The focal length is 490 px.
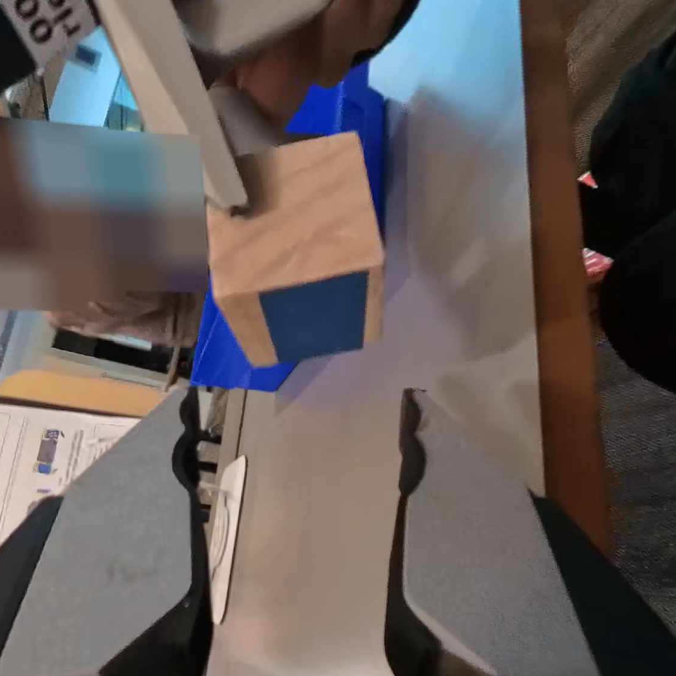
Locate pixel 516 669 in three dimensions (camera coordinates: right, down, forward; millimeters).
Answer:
(23, 44, 57)

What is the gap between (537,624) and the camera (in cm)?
6.4

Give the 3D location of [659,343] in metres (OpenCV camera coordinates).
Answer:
(0.242, 0.013, 0.396)

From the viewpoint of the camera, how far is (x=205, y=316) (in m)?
0.615

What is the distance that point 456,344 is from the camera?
0.262 meters

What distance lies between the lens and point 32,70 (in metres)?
0.213

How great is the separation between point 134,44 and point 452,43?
1.031ft

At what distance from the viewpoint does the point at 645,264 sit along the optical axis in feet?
1.321

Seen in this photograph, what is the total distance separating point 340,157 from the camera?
12.9 centimetres

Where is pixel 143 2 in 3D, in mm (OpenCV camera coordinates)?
(-46, -74, 126)

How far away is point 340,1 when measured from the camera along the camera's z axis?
18.8 cm

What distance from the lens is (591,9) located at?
5.102ft

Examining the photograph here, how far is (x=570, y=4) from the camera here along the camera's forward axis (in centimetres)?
164.9
